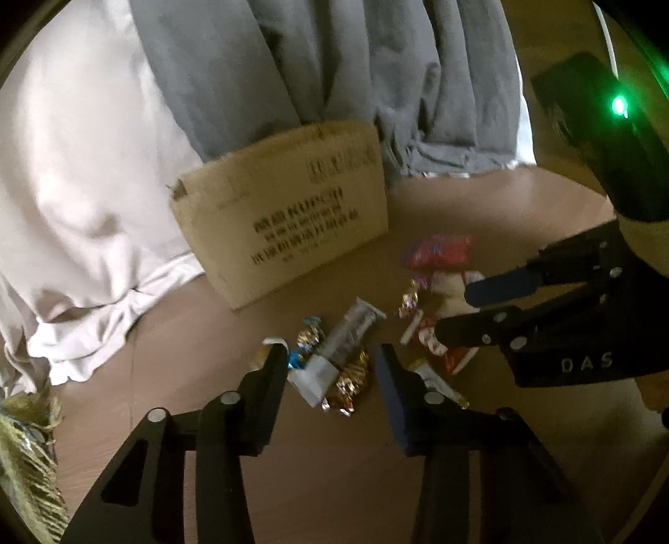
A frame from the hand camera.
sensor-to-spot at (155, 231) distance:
11.8 inches
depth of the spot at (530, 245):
10.5 inches
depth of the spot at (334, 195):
10.5 inches
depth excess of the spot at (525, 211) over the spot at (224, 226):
3.8 inches
